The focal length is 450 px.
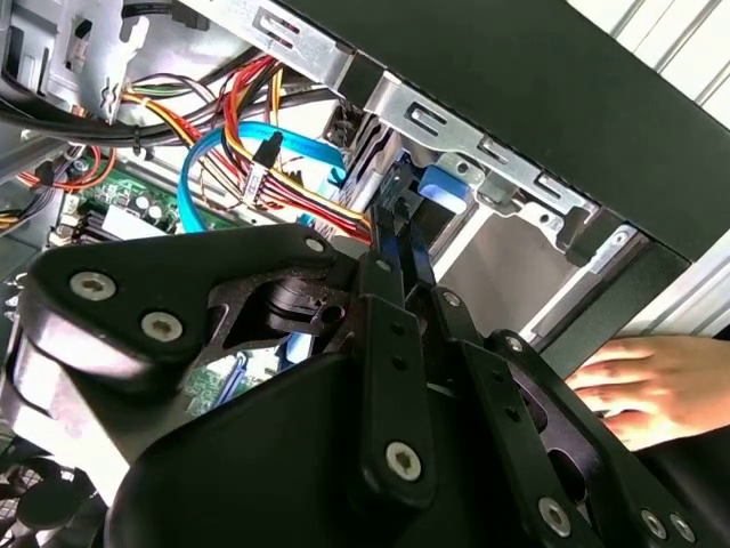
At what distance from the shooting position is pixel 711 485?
1.596 ft

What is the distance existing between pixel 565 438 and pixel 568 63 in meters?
0.094

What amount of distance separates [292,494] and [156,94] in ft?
0.870

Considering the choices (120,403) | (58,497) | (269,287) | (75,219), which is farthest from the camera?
(58,497)

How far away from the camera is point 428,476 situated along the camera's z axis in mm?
64

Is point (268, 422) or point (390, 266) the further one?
point (390, 266)

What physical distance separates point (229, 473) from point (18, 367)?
41 millimetres

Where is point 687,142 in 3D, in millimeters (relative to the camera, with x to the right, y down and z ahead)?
(93, -37, 129)

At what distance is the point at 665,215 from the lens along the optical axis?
14.0 centimetres

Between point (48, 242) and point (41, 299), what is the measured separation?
31.9cm

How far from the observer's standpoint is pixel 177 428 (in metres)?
0.066

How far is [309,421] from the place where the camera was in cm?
7.3

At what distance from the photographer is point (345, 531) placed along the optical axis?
0.198ft

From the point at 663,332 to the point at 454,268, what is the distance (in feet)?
0.753

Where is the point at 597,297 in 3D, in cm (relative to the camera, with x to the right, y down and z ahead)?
(8.2, 0.9, 15.8)

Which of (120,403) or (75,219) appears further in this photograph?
(75,219)

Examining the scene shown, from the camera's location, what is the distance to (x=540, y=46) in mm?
116

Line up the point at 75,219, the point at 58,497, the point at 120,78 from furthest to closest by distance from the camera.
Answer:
the point at 58,497
the point at 75,219
the point at 120,78

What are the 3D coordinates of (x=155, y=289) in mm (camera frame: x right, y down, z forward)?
(-35, 3, 75)

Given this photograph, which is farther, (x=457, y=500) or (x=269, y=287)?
(x=269, y=287)

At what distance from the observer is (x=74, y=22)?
0.681ft

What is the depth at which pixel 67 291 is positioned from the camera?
67 mm

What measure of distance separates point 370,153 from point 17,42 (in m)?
0.220
